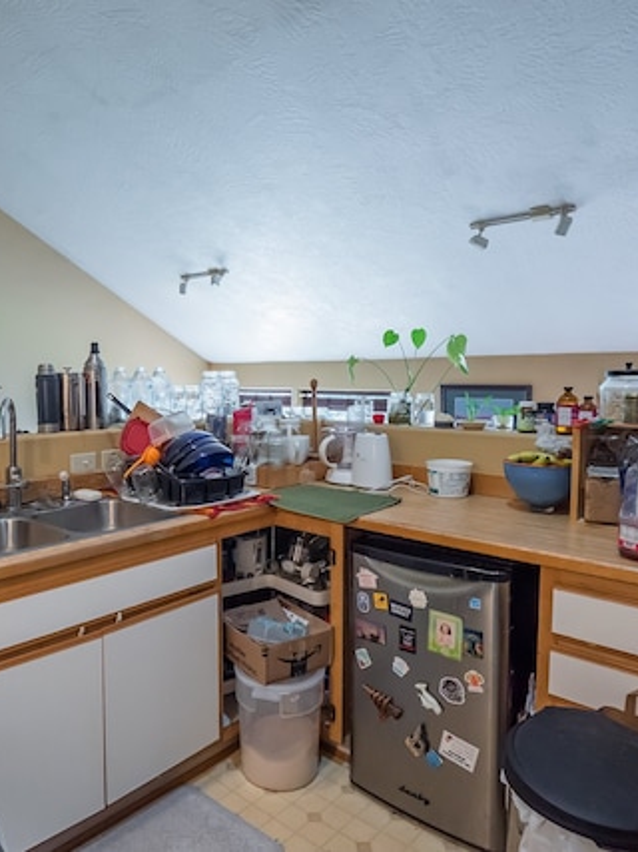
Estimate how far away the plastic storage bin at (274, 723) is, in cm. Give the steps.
Edge pixels: (283, 681), (283, 792)
Physical span across the view ≈ 34.9 cm
Apparent span = 792 - 681 = 111 px
Focal length ≈ 610 px
Depth = focal length · physical span / apparent span = 610 · 34.9 / 111 = 191.8 cm
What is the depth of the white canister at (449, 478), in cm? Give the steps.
Edge pixels: (426, 477), (471, 477)
Physical span across the view ≈ 16.0 cm
Apparent span = 471 - 426 = 45 px
Depth = focal length · physical span / apparent span = 610 · 16.0 / 45 = 216.9 cm
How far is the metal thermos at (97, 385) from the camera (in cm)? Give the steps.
Edge pixels: (93, 340), (97, 429)
Physical span across the view ≈ 34.0 cm
Apparent span = √((97 - 93)² + (429 - 340)²) = 89 px
Depth = focal length · physical span / apparent span = 610 · 34.0 / 89 = 233.0 cm
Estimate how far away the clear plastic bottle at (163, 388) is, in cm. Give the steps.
Edge pixels: (161, 367), (162, 415)
Physical span across the view ≈ 20.7 cm
Apparent span = √((162 - 161)² + (415 - 367)²) = 48 px
Depth = focal length · physical span / apparent span = 610 · 20.7 / 48 = 263.1 cm
